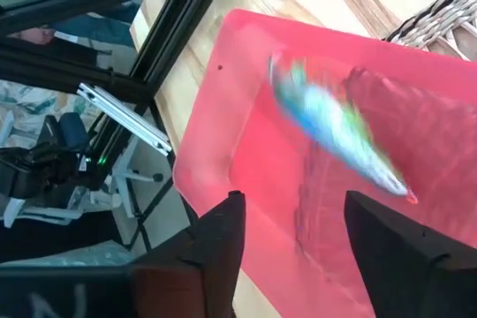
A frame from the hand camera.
In the pointing direction, the distance still to close between the jaws and the pink tray at (461, 115) is 9cm.
The alignment correction needed for the pink tray at (461, 115) in the gripper frame is 12cm to the right and 1cm up.
